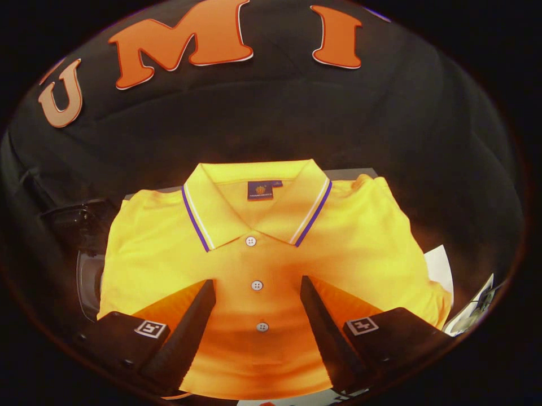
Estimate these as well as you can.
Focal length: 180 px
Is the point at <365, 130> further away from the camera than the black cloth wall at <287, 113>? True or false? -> True.
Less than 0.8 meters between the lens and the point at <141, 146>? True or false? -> True.
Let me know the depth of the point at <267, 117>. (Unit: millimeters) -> Somewhere near 481 millimeters.
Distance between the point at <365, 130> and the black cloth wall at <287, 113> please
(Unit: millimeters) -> Around 311 millimeters.
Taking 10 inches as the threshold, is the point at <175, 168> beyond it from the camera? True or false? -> True.
